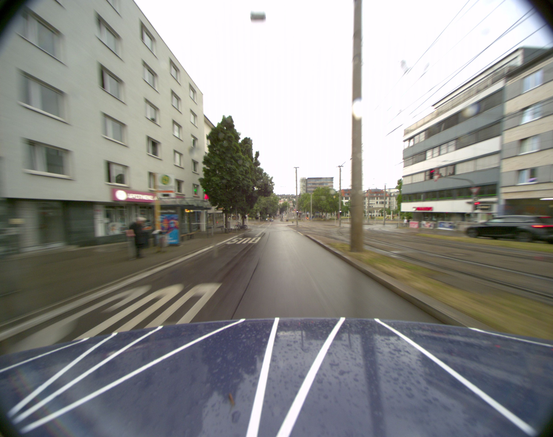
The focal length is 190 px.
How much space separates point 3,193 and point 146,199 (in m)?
6.88

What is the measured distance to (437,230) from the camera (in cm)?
2295

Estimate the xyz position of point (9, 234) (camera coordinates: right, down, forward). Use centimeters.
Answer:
(-1044, 53, 758)

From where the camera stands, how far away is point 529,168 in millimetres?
17149

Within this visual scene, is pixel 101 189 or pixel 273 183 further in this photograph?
pixel 273 183

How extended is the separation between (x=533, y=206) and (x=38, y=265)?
36.4 m

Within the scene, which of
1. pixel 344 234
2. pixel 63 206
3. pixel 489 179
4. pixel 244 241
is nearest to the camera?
pixel 63 206

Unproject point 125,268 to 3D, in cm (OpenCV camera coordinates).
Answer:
(-505, 157, 644)

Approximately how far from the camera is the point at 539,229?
10439mm

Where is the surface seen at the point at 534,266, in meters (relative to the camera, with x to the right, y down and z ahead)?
(8.01, 1.43, 6.06)

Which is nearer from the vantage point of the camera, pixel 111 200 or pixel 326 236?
pixel 111 200

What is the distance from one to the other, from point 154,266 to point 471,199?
3123 cm

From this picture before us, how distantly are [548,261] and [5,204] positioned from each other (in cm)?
1997

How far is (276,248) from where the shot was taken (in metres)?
11.1

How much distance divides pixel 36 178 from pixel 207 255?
299 inches

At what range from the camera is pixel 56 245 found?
923cm

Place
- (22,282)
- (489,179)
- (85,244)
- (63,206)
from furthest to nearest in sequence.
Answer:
1. (489,179)
2. (85,244)
3. (63,206)
4. (22,282)

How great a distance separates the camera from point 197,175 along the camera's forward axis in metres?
22.4

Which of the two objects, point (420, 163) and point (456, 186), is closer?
point (456, 186)

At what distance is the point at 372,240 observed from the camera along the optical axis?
13789 mm

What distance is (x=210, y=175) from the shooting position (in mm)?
20844

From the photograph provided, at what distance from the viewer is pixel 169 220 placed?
10.4 m

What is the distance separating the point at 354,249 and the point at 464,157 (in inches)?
1040
